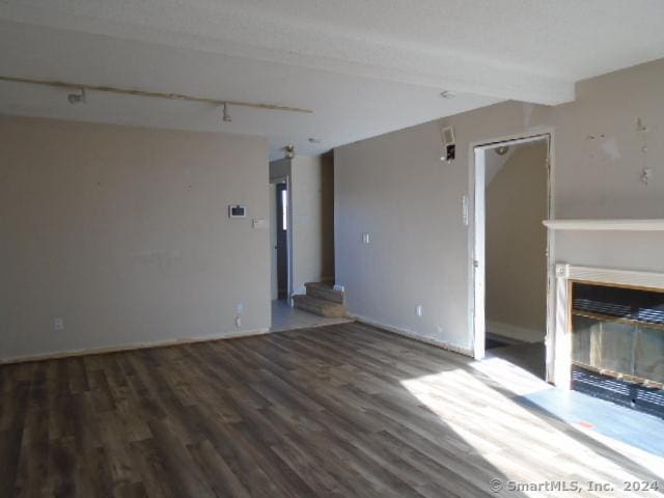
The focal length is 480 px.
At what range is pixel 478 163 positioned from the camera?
15.4 ft

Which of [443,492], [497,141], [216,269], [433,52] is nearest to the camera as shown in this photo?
[443,492]

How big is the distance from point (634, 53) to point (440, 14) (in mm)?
1503

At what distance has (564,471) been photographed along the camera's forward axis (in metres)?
2.61

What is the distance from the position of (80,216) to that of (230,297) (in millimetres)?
1865

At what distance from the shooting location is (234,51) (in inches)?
105

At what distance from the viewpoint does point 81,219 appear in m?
5.02

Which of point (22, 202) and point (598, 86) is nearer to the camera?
point (598, 86)

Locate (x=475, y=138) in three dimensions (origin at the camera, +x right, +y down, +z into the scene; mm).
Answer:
(1390, -1069, 4664)

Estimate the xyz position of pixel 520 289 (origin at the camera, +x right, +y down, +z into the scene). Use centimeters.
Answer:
(221, 48, 566)

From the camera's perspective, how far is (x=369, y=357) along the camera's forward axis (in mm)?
4875

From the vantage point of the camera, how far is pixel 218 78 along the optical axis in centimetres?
359

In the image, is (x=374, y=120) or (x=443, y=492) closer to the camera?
(x=443, y=492)

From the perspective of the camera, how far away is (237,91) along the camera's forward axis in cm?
396

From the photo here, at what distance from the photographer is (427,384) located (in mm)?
4047

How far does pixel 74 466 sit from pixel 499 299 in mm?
4791

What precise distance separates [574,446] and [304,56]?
2.82 metres

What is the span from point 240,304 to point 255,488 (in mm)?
3530

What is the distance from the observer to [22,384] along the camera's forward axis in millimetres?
4133

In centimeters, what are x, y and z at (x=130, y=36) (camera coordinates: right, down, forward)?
(-103, -108, 246)

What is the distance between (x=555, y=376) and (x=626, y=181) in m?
1.62

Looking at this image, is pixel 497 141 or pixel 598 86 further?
pixel 497 141

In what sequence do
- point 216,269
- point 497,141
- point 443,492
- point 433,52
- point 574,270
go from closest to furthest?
point 443,492 < point 433,52 < point 574,270 < point 497,141 < point 216,269
